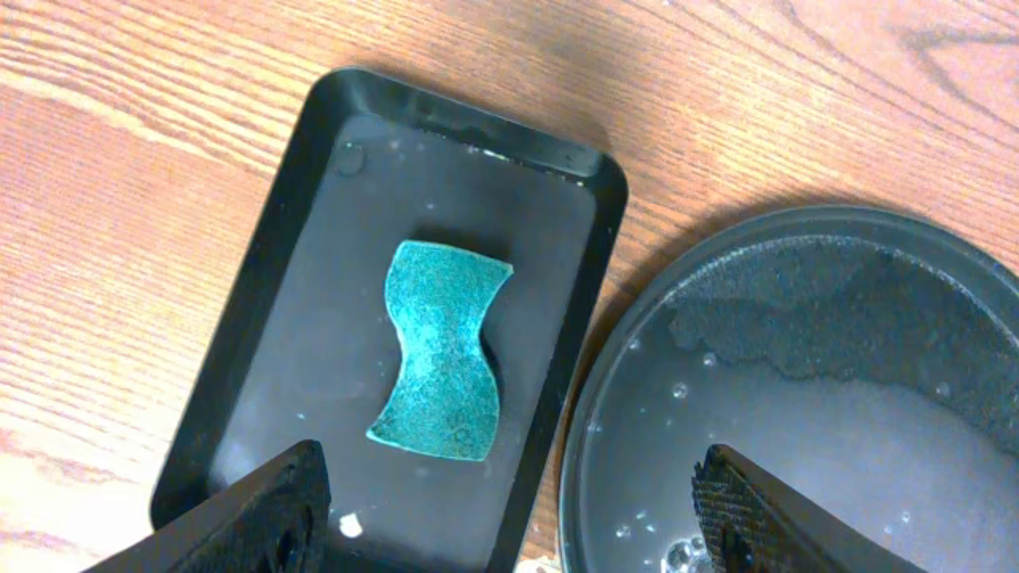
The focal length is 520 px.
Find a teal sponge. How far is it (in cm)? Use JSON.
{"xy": [437, 420], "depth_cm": 27.9}
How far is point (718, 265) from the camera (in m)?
0.332
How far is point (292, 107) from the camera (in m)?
0.320
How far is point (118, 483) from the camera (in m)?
0.290
